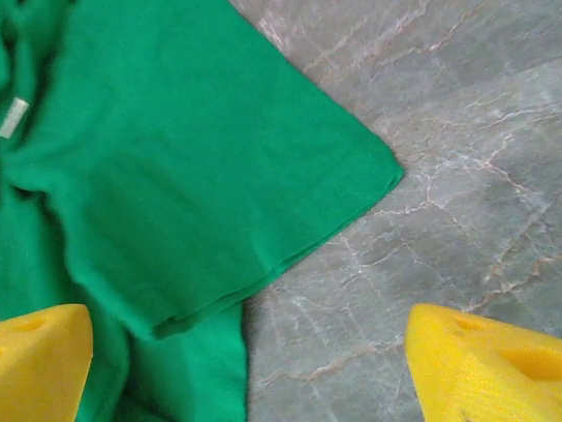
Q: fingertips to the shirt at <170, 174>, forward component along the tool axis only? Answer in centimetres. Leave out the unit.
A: 13.9
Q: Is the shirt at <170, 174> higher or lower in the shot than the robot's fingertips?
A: higher
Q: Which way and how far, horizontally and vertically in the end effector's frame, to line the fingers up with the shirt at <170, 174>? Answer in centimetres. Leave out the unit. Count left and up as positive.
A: +4.4, -3.1
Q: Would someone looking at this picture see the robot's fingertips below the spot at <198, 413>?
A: no
